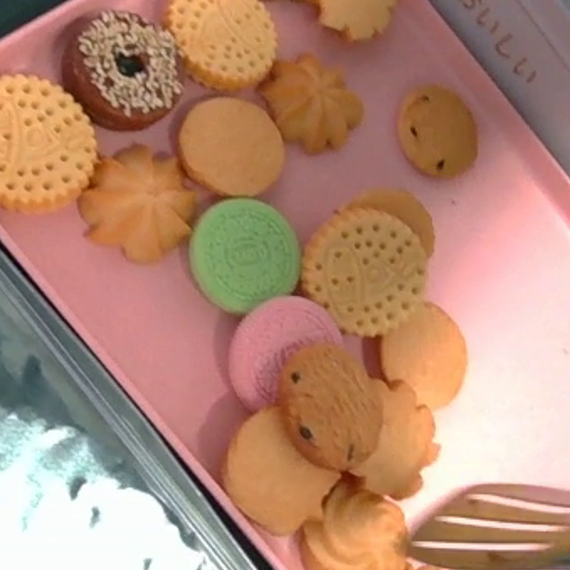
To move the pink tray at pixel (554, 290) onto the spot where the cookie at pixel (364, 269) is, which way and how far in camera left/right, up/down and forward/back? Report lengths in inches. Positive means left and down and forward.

+4, +0, -2

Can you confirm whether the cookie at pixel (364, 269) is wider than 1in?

yes

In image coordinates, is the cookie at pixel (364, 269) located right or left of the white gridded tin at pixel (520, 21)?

left

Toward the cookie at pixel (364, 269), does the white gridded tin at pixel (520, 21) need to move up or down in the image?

down

